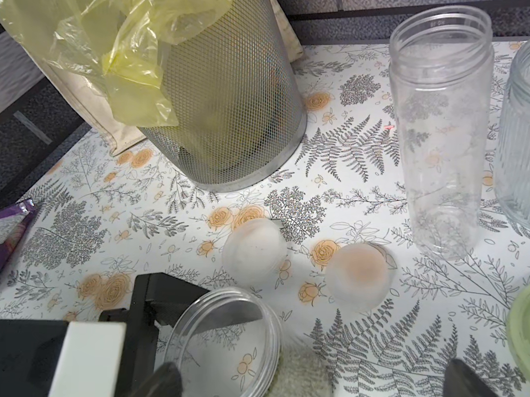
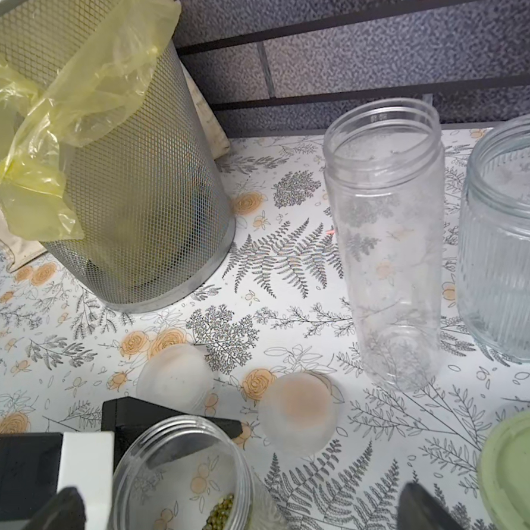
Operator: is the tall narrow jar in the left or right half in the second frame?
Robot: Right.
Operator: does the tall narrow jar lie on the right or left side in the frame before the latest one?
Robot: Right.
